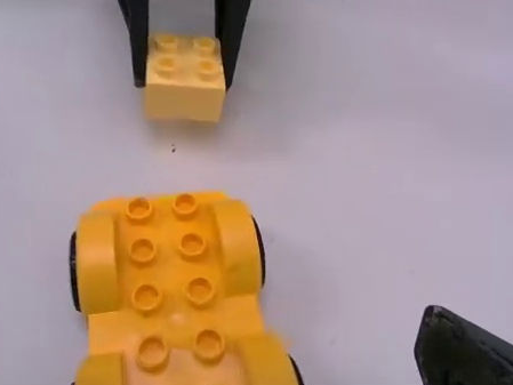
Q: Using the toy vehicle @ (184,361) as the baseline, is the block @ (184,81) closer to the camera or farther from it?
(1) farther
(2) closer
A: 1
Q: Should the gripper go down or up in the frame to narrow its gap to the toy vehicle?
(1) up
(2) down
A: 2
Q: does the block @ (184,81) sit more than 40 mm away from the gripper's straight-ahead line?
(1) Yes
(2) No
A: 2
